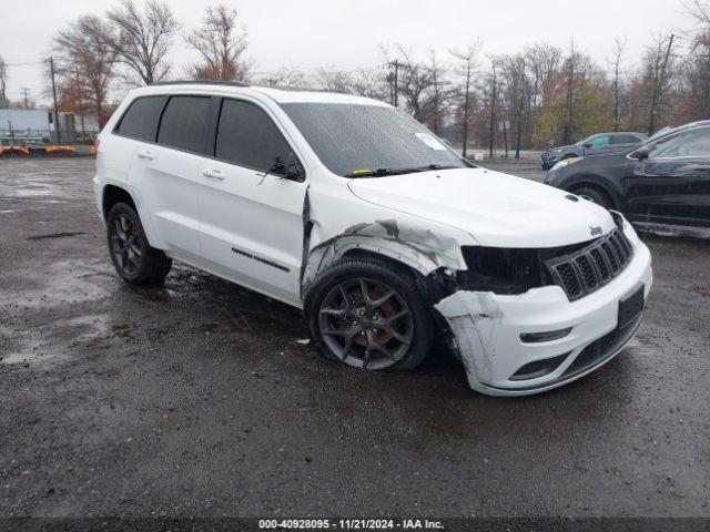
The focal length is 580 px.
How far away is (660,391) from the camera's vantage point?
3441 mm

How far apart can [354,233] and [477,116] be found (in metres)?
45.3

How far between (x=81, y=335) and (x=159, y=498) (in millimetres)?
2264

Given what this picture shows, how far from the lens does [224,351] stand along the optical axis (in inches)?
157

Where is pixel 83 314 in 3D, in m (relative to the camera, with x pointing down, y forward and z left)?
(0.40, 4.78, 2.25)

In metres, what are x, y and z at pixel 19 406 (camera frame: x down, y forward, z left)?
(0.78, 3.21, 1.87)

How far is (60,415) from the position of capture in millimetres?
3109

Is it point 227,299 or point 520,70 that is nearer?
point 227,299

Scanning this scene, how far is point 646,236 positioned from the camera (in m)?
8.77

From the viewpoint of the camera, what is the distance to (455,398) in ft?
10.9

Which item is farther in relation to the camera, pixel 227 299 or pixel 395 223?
pixel 227 299

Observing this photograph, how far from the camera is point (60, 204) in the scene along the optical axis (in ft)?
38.3

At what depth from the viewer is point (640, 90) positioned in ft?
133

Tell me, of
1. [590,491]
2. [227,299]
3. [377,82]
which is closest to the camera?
[590,491]

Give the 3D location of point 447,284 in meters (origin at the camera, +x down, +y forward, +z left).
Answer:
(0.10, 3.11, -0.50)

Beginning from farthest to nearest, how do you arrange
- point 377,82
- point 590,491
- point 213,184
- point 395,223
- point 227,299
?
point 377,82 > point 227,299 > point 213,184 > point 395,223 > point 590,491

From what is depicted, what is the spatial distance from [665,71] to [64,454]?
41.9m

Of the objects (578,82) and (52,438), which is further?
(578,82)

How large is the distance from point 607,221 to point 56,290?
190 inches

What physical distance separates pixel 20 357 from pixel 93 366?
58 centimetres

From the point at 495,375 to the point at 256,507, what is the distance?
1.41 m

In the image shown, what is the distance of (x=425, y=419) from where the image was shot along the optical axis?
3.10m

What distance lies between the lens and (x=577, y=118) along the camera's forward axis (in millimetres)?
45250
